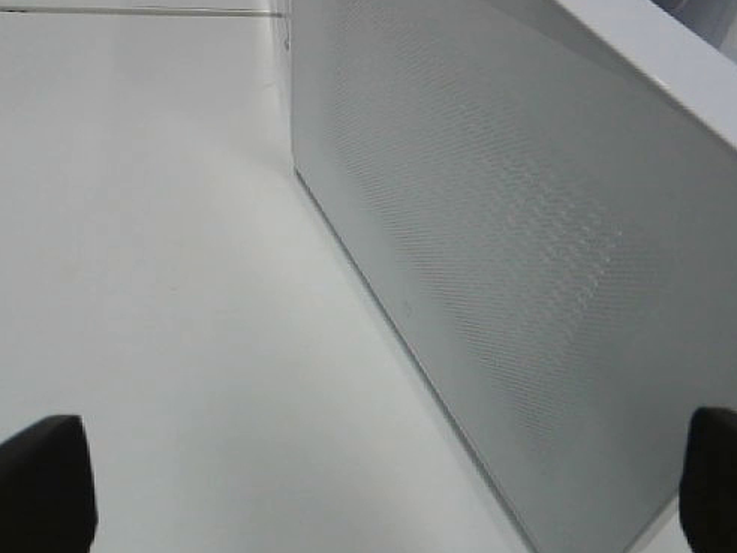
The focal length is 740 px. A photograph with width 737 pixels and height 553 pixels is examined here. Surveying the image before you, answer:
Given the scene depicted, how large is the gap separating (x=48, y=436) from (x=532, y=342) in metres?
0.22

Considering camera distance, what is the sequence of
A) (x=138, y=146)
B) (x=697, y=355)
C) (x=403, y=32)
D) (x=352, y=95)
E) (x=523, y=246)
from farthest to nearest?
(x=138, y=146) > (x=352, y=95) > (x=403, y=32) > (x=523, y=246) > (x=697, y=355)

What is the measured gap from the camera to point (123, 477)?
14.79 inches

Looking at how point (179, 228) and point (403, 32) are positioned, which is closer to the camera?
point (403, 32)

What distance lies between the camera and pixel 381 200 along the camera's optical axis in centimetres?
40.1

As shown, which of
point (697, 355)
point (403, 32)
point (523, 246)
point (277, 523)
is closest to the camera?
point (697, 355)

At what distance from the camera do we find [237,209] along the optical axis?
0.51m

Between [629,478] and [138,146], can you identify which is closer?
[629,478]

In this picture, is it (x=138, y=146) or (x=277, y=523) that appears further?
(x=138, y=146)

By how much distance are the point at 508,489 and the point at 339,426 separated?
9.5 cm

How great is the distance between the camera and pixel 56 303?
44.7cm

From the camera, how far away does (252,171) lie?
0.53 meters

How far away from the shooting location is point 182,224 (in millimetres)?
495

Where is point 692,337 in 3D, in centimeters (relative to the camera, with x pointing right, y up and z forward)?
(9.6, -1.8, 21.6)

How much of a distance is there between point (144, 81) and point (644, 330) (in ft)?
1.58

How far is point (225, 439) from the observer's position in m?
0.39

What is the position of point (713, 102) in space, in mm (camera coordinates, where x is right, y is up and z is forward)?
(92, 46, 195)

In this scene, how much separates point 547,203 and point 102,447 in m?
0.26

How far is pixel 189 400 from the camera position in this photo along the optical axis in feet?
1.33

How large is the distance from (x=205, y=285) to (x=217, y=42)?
275mm

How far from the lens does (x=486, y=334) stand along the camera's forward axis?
33.6 centimetres

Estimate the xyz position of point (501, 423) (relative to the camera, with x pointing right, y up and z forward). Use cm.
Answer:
(6.3, -7.0, 35.0)

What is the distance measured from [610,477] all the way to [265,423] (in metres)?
0.19
